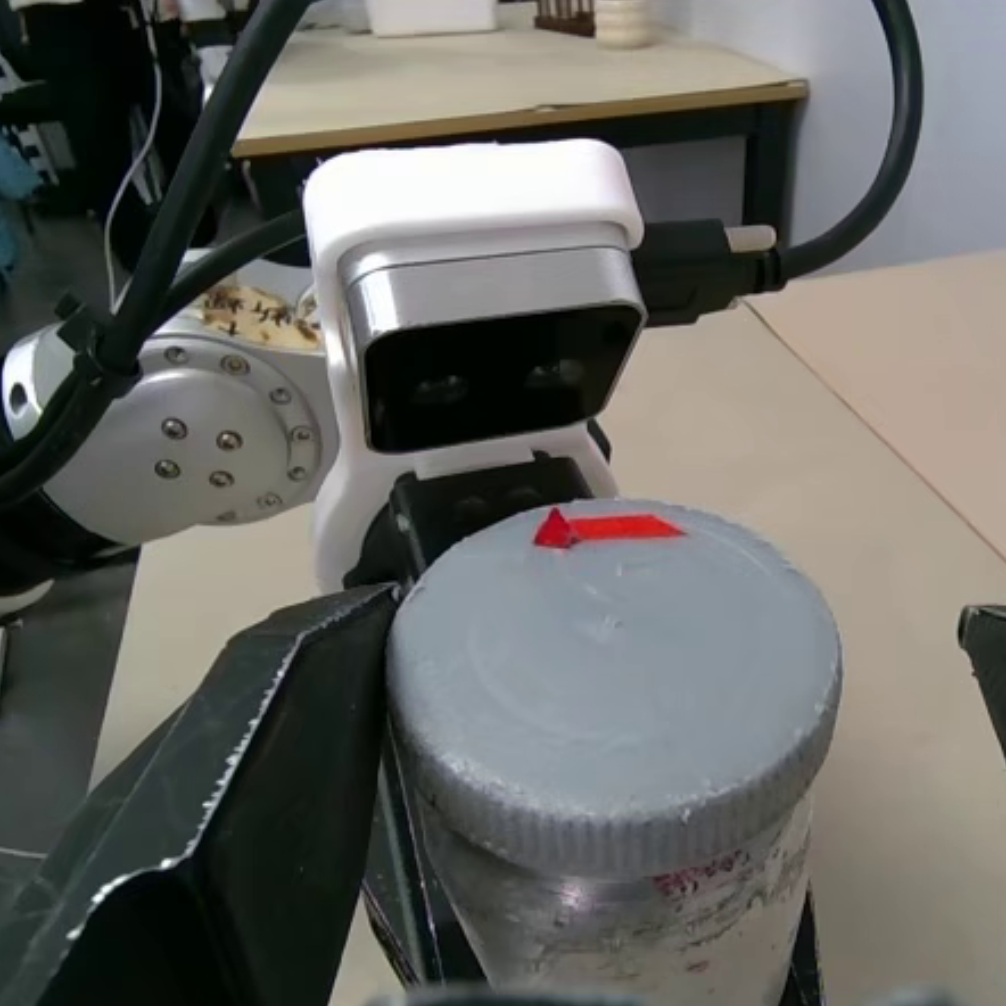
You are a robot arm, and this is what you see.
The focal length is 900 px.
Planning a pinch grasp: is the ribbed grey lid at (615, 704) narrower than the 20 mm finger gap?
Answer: no
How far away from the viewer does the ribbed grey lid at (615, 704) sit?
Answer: The distance from the camera to the ribbed grey lid at (615, 704) is 84 mm.
